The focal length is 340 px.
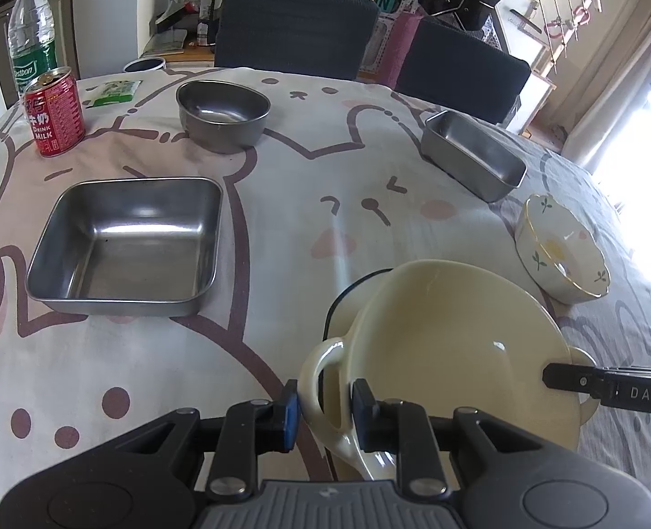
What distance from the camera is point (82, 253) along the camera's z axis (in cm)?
22.5

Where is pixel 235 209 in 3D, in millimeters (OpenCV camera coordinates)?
(-79, -50, 291)

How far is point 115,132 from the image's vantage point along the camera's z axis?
0.324m

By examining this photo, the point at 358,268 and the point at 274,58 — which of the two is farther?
the point at 274,58

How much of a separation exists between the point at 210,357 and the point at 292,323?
64 millimetres

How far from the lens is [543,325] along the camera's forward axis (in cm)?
20.6

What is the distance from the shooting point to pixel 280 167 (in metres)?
0.338

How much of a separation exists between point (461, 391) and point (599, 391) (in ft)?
0.346

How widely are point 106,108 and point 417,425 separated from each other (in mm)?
492

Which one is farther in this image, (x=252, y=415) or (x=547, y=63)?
(x=547, y=63)

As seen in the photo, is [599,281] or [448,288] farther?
[599,281]

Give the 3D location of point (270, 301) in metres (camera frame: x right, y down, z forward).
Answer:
(-0.041, 0.027, 0.246)

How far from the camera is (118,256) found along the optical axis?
0.237m

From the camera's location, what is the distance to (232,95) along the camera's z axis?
1.151 ft

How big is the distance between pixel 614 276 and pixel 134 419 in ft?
2.154

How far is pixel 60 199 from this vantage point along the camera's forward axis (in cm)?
20.0

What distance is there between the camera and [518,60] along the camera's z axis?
808 millimetres

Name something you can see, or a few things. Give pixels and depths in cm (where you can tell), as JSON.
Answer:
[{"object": "square steel tray", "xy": [125, 246], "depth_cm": 24.3}, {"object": "cream two-handled bowl", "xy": [455, 341], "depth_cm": 21.5}, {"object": "round steel bowl", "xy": [222, 115]}, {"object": "rectangular steel tray", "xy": [474, 156]}]
